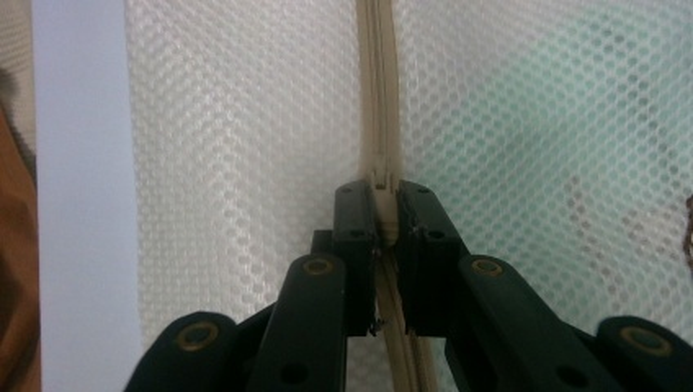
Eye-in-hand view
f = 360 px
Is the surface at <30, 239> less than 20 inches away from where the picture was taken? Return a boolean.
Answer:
True
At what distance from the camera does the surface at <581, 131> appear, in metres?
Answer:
0.123 metres.
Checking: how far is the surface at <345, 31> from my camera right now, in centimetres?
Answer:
11.1 centimetres.
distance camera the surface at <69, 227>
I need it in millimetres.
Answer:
118 millimetres.
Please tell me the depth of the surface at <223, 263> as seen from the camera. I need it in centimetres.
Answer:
11.8 centimetres.
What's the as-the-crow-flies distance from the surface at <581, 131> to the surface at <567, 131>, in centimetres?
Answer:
0.4 centimetres.
